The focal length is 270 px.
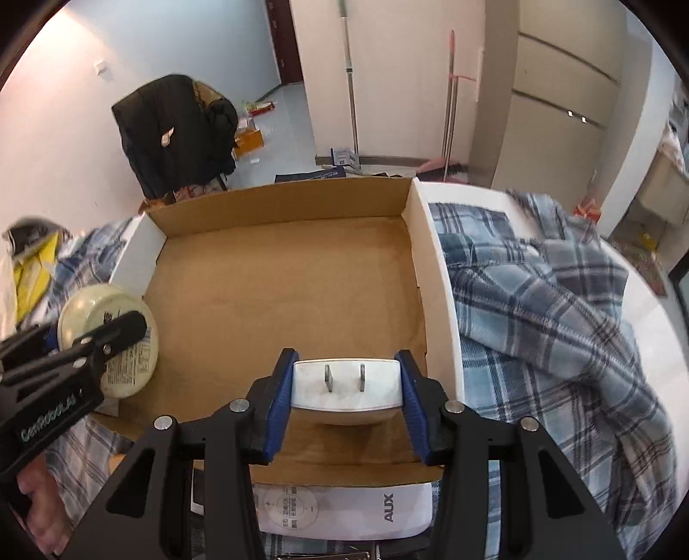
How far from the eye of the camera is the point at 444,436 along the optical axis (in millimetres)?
65

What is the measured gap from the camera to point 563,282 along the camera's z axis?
0.152 m

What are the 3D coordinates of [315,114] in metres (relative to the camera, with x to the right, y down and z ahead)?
(-0.165, -0.998, 1.289)

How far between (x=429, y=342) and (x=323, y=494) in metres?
0.102

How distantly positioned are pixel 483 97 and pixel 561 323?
135.8cm

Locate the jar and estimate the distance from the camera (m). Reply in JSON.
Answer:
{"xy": [133, 365], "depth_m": 0.121}

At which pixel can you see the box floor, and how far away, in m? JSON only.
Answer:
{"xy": [280, 302], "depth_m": 0.176}

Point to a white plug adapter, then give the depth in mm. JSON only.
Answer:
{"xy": [344, 382], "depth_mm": 98}

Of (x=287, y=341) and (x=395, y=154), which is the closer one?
(x=287, y=341)

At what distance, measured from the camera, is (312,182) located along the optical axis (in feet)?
0.582

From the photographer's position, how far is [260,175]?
5.252 feet

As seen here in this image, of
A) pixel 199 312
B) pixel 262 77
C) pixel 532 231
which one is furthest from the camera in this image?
pixel 262 77

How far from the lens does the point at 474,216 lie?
20.8 cm

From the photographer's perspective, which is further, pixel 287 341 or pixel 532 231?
pixel 532 231

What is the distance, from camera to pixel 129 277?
0.559 ft

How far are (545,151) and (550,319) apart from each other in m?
1.102

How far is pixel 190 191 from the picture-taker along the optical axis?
158.3 centimetres

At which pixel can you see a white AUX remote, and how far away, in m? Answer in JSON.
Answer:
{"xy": [344, 511], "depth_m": 0.096}

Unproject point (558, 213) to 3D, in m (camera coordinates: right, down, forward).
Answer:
(0.207, -0.072, 0.185)

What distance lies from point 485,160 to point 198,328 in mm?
1321

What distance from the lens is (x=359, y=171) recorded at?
1.476 metres
